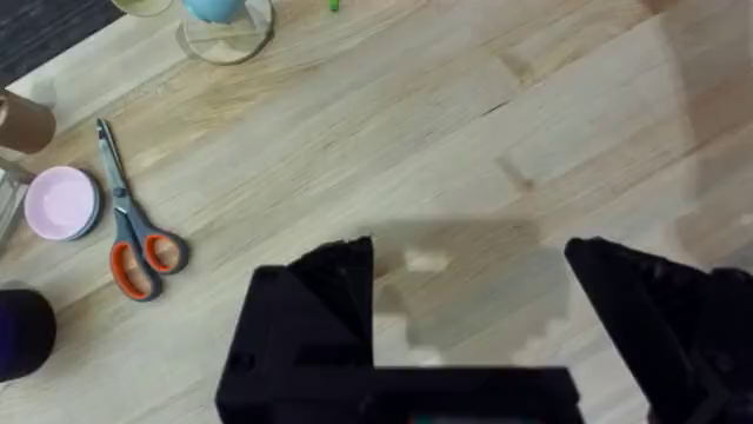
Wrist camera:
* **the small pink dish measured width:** 8.7 centimetres
